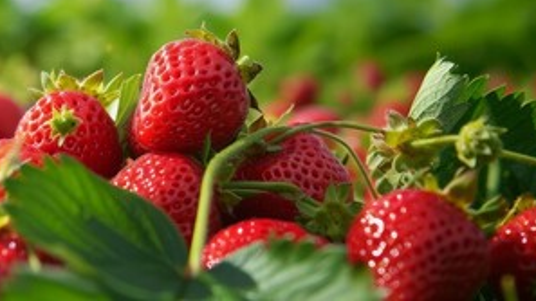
The real-world length of the strawberry calyx at 83,85 comes to approximately 0.024 meters.
Taking depth into account, the strawberry calyx at 83,85 and the green leaf at 446,94 are 0.109 meters apart.
Seen from the camera, the strawberry calyx at 83,85 lies at a depth of 0.545 meters.
